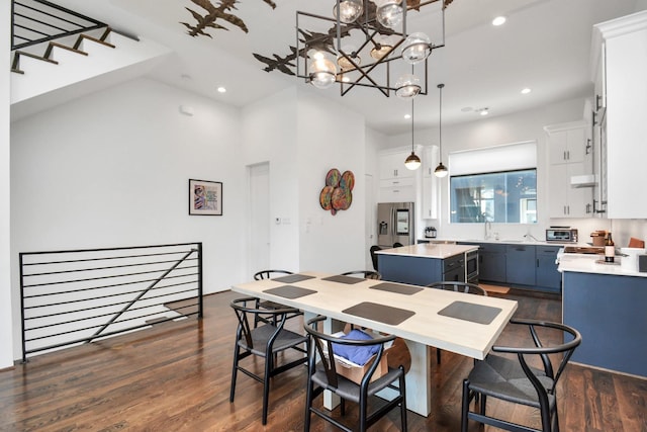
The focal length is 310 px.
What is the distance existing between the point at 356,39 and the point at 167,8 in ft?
6.49

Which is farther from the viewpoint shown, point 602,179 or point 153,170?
point 153,170

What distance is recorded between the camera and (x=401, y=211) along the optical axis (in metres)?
6.69

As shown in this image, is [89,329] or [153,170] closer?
[89,329]

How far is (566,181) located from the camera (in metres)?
5.10

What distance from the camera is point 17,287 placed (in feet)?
11.3

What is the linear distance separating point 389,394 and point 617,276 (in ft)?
7.02

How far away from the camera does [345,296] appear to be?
221 centimetres

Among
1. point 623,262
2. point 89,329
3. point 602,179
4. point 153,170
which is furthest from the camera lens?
point 153,170

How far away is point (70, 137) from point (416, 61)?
13.7 ft

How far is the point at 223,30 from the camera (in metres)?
3.46

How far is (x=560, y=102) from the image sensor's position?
17.9ft

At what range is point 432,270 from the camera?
3.87 metres

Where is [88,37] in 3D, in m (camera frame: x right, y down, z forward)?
(-2.48, -1.87, 3.27)

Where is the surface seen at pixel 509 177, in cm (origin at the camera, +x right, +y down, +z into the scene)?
(365, -76, 612)

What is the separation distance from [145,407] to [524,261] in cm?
573

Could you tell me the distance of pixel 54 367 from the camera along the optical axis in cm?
271

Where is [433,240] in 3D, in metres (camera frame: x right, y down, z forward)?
(2.29, 0.51, 6.48)

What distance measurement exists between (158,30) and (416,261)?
13.4ft

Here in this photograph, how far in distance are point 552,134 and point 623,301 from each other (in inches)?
143

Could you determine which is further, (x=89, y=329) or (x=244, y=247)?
(x=244, y=247)

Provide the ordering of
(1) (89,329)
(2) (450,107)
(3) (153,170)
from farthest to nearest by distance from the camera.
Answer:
(2) (450,107) > (3) (153,170) > (1) (89,329)

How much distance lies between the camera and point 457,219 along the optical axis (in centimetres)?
670
